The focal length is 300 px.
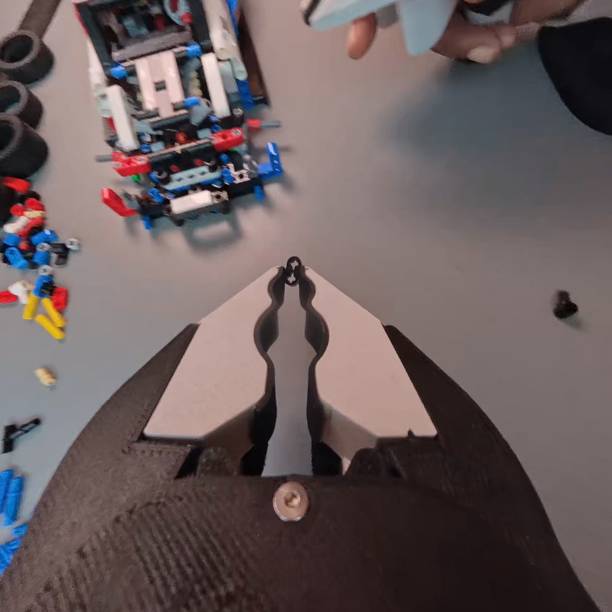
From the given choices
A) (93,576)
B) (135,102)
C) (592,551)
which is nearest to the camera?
(93,576)

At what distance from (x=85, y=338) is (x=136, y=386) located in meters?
0.155

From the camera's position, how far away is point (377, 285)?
7.44 inches

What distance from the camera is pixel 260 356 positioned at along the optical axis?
84mm

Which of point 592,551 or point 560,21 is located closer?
point 592,551

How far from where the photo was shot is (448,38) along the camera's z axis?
0.597 feet

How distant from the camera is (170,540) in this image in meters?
0.046

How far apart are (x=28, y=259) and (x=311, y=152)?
0.215 meters

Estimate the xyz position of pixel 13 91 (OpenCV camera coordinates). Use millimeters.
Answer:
(-235, -173, 223)

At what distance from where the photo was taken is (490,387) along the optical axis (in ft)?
0.569

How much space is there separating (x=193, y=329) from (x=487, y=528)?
0.083 m

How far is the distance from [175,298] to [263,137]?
13.4cm

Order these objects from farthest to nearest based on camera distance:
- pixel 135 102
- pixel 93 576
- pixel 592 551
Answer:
pixel 135 102 > pixel 592 551 > pixel 93 576

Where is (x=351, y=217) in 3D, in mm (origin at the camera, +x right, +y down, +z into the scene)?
(30, -60, 200)

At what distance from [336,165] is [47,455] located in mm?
262

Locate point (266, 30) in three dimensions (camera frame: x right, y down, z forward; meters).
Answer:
(-0.033, -0.229, 0.238)

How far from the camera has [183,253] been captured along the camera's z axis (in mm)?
200

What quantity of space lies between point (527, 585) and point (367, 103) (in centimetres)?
25.7

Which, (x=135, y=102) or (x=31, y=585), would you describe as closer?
(x=31, y=585)

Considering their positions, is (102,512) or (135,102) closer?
(102,512)

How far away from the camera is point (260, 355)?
85 millimetres

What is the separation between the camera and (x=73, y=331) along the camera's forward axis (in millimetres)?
191

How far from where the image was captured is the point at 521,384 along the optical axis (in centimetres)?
17.3
